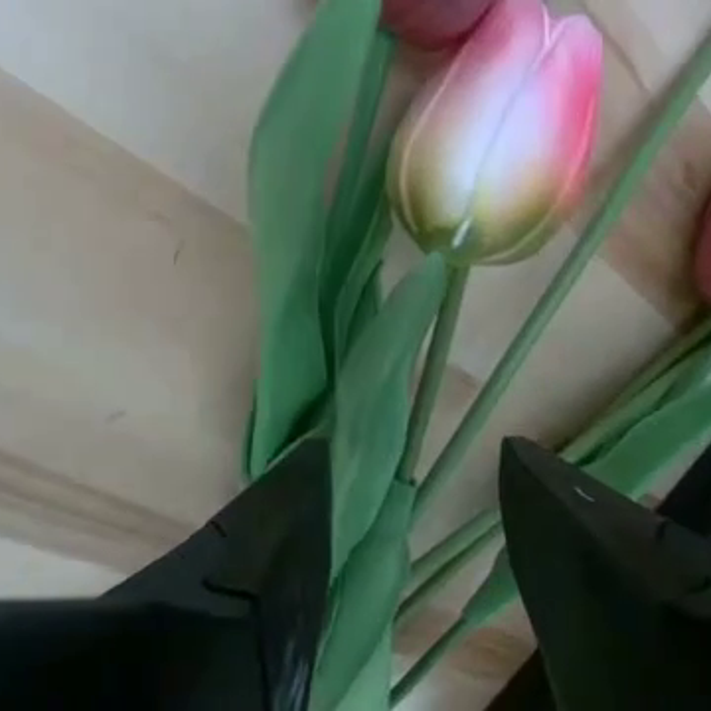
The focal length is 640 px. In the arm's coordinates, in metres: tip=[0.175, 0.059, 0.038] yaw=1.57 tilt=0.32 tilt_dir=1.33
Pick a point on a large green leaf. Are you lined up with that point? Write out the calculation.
Large green leaf: at (376, 378)
Spot straight below the gripper: (368, 401)
Error right in the picture: about 0.002 m
Error up in the picture: about 0.004 m
Picture right, in the arm's axes = (cos(yaw), sin(yaw)) = (cos(1.57), sin(1.57)) = (0.001, 1.000)
Picture up, in the arm's axes = (-sin(yaw), cos(yaw)) = (-1.000, 0.001)
Move = error right * picture right + error up * picture up = 0.002 * (0.001, 1.000) + 0.004 * (-1.000, 0.001) = (-0.004, 0.002) m
Goal = tip + move = (0.175, 0.059) + (-0.004, 0.002) = (0.171, 0.061) m
Distance to move = sqrt((-0.004)^2 + 0.002^2) = 0.004 m
Lined up (within 0.02 m)? 0.004 < 0.02, so yes
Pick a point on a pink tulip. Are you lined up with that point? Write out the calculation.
Pink tulip: at (494, 137)
Spot straight below the gripper: (368, 401)
Error right in the picture: about 0.018 m
Error up in the picture: about 0.052 m
Picture right, in the arm's axes = (cos(yaw), sin(yaw)) = (cos(1.57), sin(1.57)) = (0.001, 1.000)
Picture up, in the arm's axes = (-sin(yaw), cos(yaw)) = (-1.000, 0.001)
Move = error right * picture right + error up * picture up = 0.018 * (0.001, 1.000) + 0.052 * (-1.000, 0.001) = (-0.052, 0.018) m
Goal = tip + move = (0.175, 0.059) + (-0.052, 0.018) = (0.123, 0.077) m
Distance to move = sqrt((-0.052)^2 + 0.018^2) = 0.055 m
Lined up (within 0.02 m)? 0.055 >= 0.02, so no
